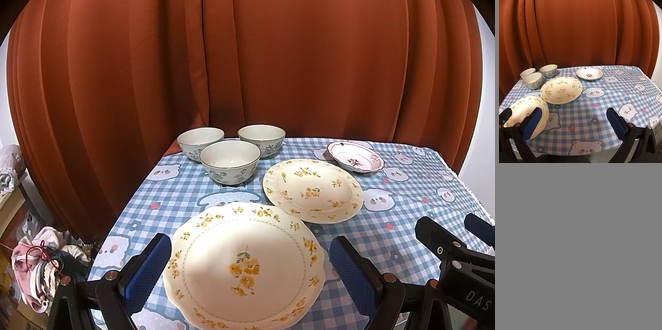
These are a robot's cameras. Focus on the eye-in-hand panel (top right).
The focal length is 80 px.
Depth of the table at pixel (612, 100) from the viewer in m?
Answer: 0.331
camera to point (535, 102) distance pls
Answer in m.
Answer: 0.289
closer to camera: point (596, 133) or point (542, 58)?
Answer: point (596, 133)
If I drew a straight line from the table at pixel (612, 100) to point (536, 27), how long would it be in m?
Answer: 0.657
